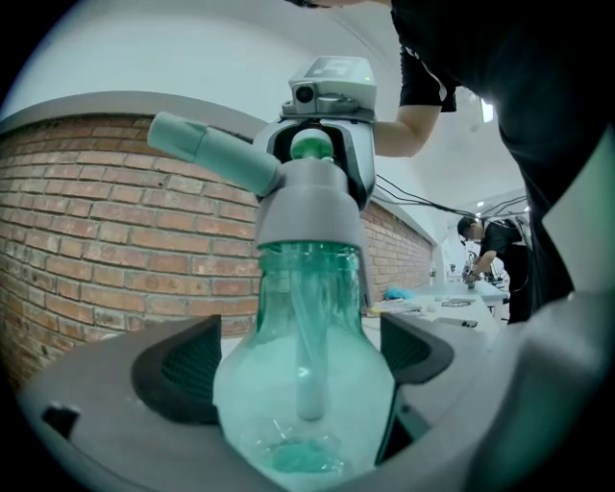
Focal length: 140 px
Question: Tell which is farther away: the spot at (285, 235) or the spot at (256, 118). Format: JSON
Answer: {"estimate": "spot at (256, 118)"}

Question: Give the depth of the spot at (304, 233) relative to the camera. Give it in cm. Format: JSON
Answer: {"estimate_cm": 8.0}

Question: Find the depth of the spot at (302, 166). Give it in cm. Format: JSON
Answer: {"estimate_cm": 7.6}

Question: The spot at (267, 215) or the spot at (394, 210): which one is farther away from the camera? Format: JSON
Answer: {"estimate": "spot at (394, 210)"}

